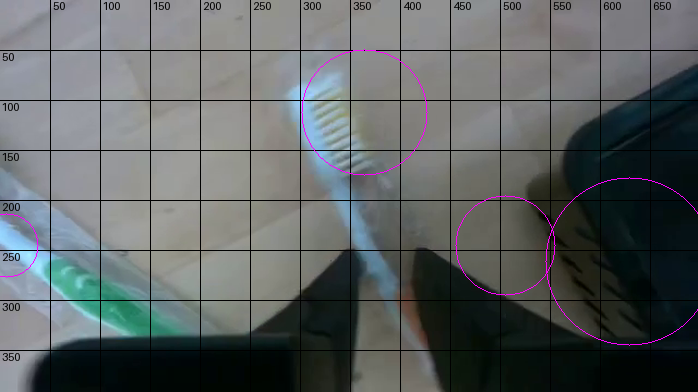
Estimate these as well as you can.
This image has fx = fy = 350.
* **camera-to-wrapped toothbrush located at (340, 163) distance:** 0.104 m
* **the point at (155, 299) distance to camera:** 0.106 m
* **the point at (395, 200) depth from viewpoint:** 0.106 m
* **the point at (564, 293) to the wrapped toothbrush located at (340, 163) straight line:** 0.077 m
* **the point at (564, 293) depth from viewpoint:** 0.105 m
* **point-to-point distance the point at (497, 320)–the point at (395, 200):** 0.050 m
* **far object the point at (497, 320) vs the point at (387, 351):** The point at (387, 351)
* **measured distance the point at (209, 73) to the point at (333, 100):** 0.039 m
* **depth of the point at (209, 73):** 0.107 m
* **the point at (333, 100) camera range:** 0.105 m
